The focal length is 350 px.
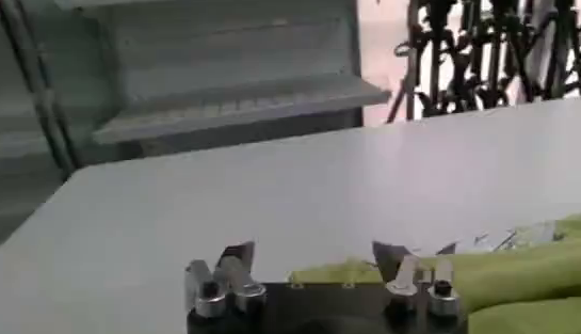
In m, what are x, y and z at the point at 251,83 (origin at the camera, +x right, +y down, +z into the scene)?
(-0.153, -0.324, 1.371)

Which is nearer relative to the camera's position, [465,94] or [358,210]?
[358,210]

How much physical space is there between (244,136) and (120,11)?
2.013 ft

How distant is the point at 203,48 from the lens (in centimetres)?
130.1

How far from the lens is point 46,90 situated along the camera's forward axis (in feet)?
2.787

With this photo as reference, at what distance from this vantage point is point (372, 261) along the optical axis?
29.8cm

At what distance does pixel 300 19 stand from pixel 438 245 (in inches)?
46.96

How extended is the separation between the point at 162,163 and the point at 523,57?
1428 millimetres

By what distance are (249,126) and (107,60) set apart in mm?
552

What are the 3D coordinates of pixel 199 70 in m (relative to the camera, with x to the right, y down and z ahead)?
(-0.342, -0.362, 1.326)

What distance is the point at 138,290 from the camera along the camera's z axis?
0.967 ft

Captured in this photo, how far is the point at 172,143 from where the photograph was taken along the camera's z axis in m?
1.372

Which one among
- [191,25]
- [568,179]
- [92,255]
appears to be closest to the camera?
[92,255]

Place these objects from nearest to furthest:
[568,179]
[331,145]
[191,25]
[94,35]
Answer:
[568,179] → [331,145] → [94,35] → [191,25]

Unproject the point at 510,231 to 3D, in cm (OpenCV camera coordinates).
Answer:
(20.1, 5.8, 31.7)

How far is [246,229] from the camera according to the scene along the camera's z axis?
362 mm

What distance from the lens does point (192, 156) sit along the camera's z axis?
22.59 inches

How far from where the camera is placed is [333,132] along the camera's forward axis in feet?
2.007

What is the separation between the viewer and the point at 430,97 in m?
1.255

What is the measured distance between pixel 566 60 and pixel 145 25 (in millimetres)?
1607

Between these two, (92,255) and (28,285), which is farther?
(92,255)

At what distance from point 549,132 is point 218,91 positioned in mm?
1051

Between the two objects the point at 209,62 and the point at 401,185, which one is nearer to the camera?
the point at 401,185
